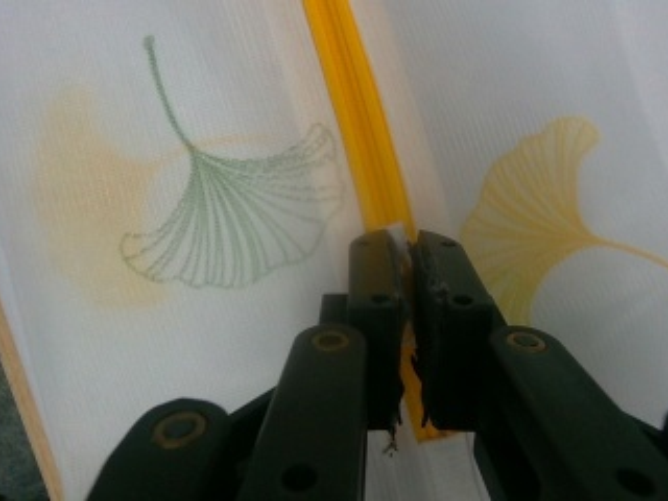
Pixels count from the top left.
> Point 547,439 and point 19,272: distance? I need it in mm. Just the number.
138
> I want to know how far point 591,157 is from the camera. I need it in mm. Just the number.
125
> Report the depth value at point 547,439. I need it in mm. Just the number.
52
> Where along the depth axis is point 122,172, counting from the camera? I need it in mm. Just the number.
126
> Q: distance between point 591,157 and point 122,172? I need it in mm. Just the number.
131
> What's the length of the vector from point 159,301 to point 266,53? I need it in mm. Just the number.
75
